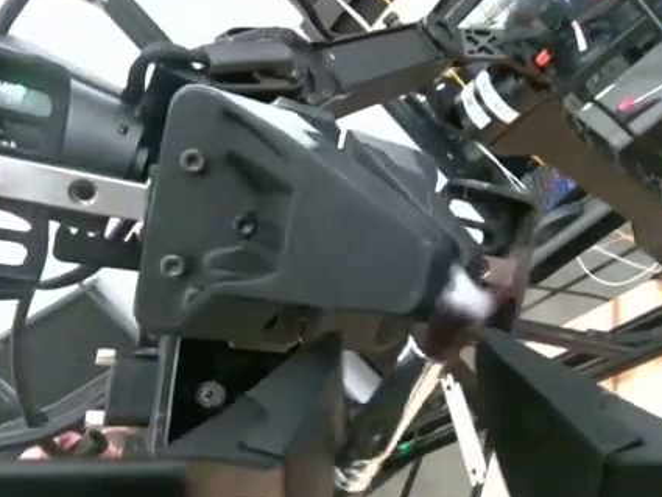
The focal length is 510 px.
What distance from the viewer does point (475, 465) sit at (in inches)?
26.49

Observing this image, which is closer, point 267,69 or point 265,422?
point 265,422

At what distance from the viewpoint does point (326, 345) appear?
95 mm

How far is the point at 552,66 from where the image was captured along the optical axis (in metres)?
0.387

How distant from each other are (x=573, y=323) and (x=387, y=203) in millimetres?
820

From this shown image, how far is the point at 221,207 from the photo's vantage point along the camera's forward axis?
0.395 feet

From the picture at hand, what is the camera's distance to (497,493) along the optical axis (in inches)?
23.90

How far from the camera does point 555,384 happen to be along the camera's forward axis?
0.242 feet

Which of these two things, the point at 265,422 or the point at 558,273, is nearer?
the point at 265,422

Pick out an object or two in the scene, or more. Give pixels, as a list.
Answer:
- held brush (461, 310)

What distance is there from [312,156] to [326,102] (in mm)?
162

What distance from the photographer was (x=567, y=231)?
0.968 m

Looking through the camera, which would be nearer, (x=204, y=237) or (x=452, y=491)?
(x=204, y=237)

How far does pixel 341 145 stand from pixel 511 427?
0.069m

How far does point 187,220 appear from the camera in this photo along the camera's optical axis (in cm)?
12.0

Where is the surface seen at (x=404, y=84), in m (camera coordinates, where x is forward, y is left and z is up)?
(0.334, -0.049, 0.109)

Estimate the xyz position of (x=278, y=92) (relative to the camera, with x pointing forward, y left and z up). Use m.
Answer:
(0.235, 0.024, 0.071)

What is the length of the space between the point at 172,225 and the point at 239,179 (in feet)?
0.061
